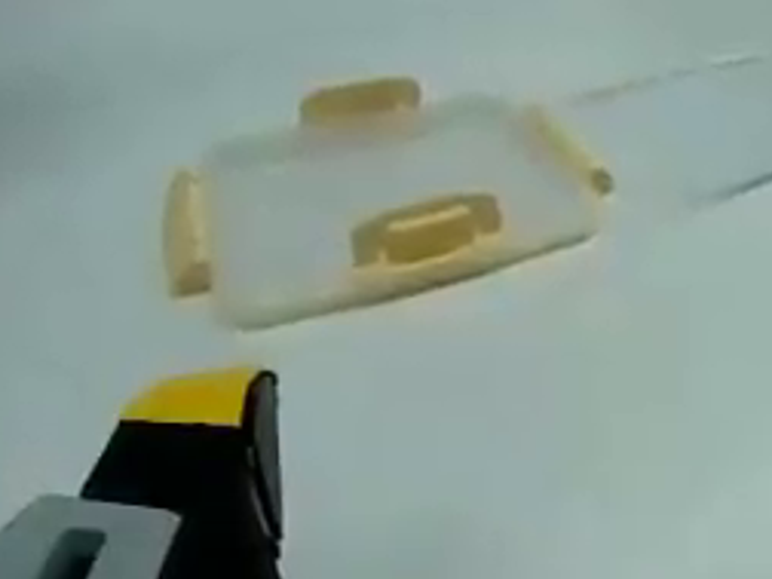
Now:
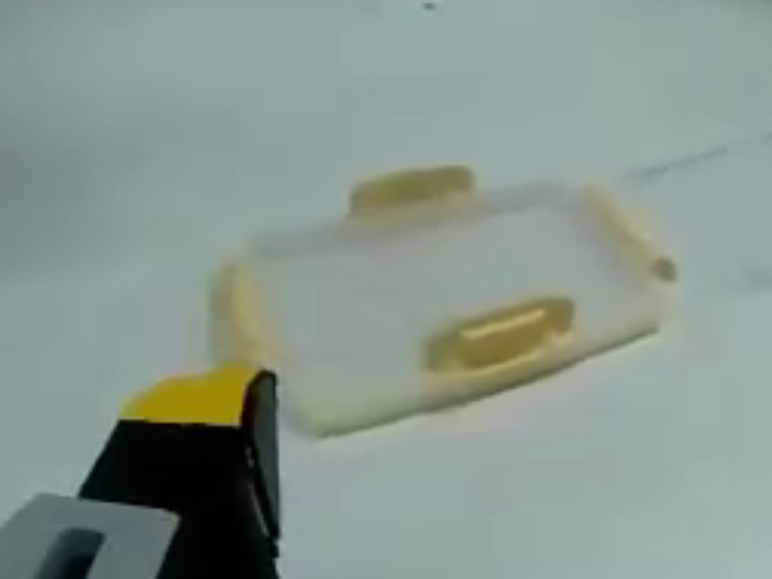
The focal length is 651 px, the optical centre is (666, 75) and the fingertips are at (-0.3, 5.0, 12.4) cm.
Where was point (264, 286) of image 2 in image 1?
[216, 191]
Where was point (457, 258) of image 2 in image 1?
[400, 167]
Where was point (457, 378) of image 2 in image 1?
[384, 272]
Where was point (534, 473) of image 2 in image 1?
[453, 366]
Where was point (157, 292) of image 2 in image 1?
[119, 201]
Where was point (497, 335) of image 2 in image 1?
[420, 229]
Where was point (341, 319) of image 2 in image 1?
[285, 223]
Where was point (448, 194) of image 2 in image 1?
[396, 107]
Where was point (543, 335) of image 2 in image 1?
[469, 233]
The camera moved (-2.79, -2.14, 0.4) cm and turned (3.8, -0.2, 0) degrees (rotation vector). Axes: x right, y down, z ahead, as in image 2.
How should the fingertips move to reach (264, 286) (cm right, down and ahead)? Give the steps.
In image 1: (216, 191)
Lens distortion: too large to triangulate
Depth by eye ≈ 23.1 cm
Right of the camera ≈ -17.3 cm
Down from the camera ≈ 9.1 cm
Offset = (right, down, depth) − fingertips = (-17.3, 9.1, 23.1) − (-0.3, 5.0, 12.4) = (-17.0, 4.1, 10.7) cm
Between the fingers? no
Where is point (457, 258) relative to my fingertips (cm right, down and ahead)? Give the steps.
In image 1: (400, 167)
Lens distortion: too large to triangulate
Depth by eye ≈ 28.1 cm
Right of the camera ≈ -9.6 cm
Down from the camera ≈ 8.4 cm
Offset = (right, down, depth) − fingertips = (-9.6, 8.4, 28.1) − (-0.3, 5.0, 12.4) = (-9.3, 3.4, 15.7) cm
Between the fingers? no
